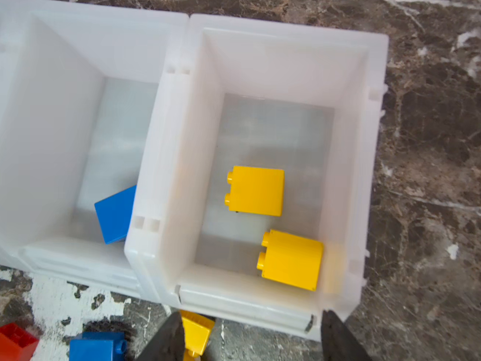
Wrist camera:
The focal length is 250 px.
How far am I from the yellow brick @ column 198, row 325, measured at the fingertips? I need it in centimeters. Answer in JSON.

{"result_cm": 11.9}

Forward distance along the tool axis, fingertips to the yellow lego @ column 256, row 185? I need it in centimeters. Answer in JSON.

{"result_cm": 10.0}

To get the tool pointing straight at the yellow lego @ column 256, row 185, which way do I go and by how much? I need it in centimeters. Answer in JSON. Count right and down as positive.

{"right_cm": 0.6, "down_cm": -0.5}

